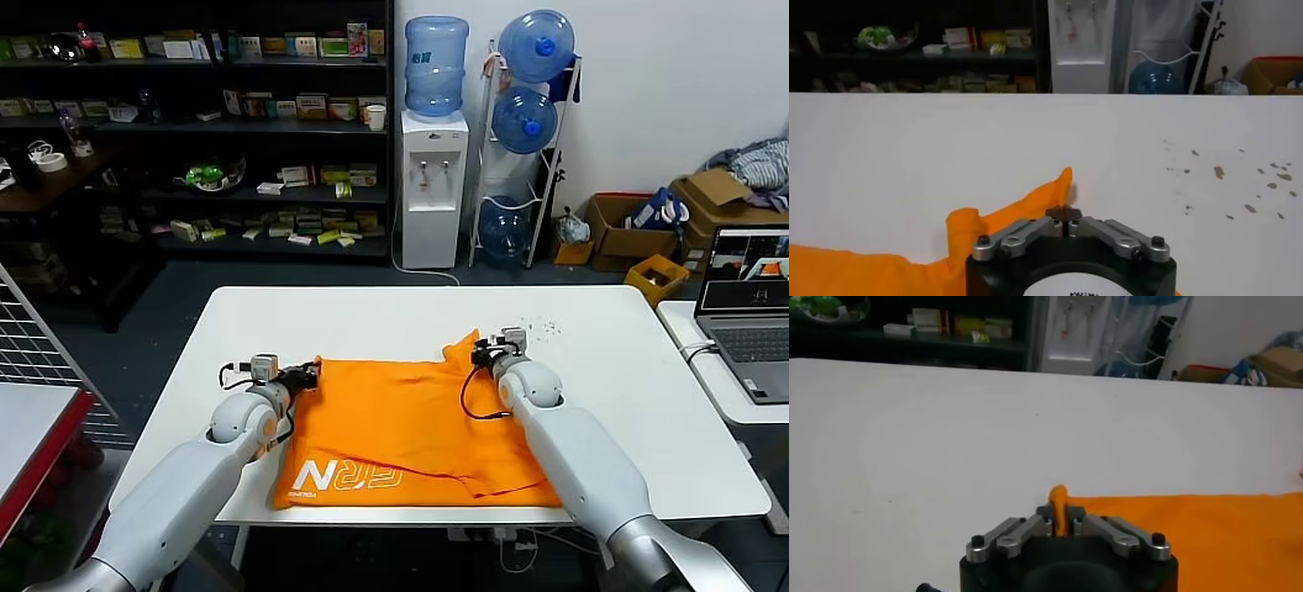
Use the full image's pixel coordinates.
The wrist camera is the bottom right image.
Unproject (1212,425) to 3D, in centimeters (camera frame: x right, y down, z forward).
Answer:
(23.3, -2.6, 37.7)

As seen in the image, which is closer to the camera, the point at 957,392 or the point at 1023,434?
the point at 1023,434

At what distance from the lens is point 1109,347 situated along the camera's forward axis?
1.784m

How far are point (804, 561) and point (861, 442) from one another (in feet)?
0.391

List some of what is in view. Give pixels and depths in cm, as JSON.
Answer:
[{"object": "orange shirt", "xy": [1211, 530], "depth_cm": 24.5}]

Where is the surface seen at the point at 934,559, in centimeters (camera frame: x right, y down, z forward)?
(-7.5, 7.7, 18.2)

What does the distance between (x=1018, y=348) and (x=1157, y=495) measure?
135.6 centimetres

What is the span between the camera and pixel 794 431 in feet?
0.851

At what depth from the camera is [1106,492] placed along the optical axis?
0.822ft

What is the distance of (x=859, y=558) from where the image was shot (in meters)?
0.176

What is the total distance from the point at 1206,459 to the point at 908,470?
1.030 feet

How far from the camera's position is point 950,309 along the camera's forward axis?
5.003 ft

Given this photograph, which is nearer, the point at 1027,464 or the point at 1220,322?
the point at 1027,464

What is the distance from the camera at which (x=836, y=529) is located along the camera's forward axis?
18.9cm

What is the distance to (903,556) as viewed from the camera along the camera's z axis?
0.180 meters

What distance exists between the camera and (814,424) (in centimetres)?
27.1

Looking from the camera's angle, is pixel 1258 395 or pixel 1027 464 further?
pixel 1258 395

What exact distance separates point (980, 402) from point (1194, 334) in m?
1.998
